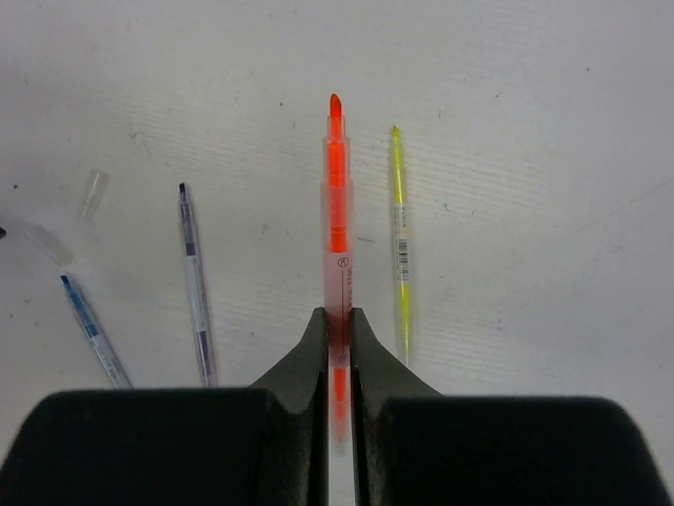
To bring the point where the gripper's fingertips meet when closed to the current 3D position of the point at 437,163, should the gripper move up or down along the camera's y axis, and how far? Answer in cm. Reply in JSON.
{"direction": "up", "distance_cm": 7.5}

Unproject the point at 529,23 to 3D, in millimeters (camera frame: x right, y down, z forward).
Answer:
(106, -136, 236)

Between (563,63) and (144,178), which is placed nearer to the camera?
(563,63)

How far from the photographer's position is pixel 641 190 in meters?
0.241

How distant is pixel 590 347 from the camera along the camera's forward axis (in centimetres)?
25.2

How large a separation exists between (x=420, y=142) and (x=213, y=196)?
13.1 cm

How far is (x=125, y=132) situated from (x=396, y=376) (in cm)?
25.0

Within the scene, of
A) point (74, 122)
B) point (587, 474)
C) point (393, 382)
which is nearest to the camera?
point (587, 474)

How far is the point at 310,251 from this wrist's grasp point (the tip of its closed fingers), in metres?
0.112

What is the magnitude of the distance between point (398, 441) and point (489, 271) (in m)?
0.233

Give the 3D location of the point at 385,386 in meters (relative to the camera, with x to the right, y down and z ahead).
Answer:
(0.008, 0.025, 0.081)

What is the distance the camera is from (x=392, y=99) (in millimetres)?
246

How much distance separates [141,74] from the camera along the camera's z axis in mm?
254

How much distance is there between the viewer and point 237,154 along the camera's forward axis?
25.5 cm

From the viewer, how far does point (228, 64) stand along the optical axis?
250mm

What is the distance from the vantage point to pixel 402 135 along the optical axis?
0.247 metres

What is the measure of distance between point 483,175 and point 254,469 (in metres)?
0.239

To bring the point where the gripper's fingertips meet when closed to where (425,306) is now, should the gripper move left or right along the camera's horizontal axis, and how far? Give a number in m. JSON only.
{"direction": "right", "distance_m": 0.051}

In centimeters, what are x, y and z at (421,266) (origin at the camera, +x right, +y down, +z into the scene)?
(4.7, 0.4, 25.3)

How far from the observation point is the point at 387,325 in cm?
25.9

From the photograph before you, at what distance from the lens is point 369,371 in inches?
3.51

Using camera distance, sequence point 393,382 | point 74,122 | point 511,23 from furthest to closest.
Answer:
1. point 74,122
2. point 511,23
3. point 393,382

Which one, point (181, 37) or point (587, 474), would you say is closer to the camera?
point (587, 474)

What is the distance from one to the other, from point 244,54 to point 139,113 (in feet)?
0.248

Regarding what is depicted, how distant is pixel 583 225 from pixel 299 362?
0.718 feet

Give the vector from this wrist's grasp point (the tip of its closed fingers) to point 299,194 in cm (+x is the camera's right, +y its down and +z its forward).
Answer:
(-2.7, -5.8, 10.5)

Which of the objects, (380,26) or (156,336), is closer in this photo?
(380,26)
